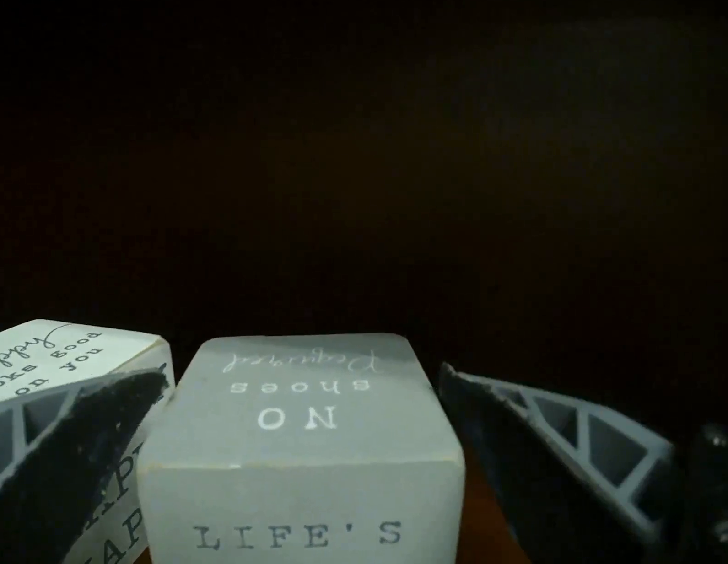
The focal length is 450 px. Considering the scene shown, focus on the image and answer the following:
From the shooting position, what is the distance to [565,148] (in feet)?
0.799

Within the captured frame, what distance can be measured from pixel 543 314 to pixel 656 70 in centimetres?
14.6

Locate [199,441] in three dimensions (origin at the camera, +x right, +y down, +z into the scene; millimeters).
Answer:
(-36, 36, 95)

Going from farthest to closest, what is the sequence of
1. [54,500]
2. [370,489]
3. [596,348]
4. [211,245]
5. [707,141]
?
[211,245]
[596,348]
[707,141]
[370,489]
[54,500]

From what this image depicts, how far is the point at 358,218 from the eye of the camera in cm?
28.2

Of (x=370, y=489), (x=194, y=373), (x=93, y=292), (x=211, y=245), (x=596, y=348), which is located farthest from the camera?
(x=93, y=292)

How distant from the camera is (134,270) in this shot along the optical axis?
34.0 cm

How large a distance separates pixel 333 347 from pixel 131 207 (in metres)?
0.260

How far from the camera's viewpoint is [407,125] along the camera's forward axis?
261 millimetres

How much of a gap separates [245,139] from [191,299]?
130mm

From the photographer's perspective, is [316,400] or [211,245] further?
[211,245]

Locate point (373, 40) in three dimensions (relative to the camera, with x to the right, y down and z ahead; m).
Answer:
(0.008, -0.143, 0.253)

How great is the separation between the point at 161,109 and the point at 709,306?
37.2 cm

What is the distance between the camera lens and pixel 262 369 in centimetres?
13.0

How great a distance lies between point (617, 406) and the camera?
0.271 meters

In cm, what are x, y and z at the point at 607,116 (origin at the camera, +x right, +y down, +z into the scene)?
(13.2, -8.7, 23.4)

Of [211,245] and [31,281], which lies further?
[31,281]

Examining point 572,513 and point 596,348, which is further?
point 596,348

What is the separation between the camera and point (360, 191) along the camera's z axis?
0.277 metres

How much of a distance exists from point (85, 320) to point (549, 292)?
1.232ft

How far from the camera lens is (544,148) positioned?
0.246 meters

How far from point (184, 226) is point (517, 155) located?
0.758 ft

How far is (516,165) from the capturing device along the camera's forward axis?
252 millimetres
